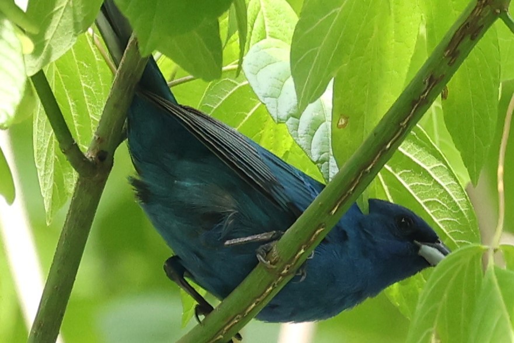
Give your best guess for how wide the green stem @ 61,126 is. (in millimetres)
3 mm
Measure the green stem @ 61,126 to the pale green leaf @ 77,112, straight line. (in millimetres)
74 mm
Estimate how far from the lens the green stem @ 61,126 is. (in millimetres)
280 mm
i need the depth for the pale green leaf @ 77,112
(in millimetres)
352 mm
